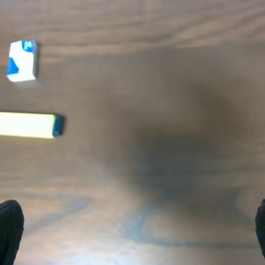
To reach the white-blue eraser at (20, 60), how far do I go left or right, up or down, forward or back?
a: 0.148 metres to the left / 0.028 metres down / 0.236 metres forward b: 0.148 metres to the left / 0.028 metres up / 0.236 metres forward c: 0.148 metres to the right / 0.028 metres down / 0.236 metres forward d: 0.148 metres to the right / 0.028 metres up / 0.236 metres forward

b

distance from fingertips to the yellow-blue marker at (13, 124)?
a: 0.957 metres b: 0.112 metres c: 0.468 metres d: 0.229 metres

d

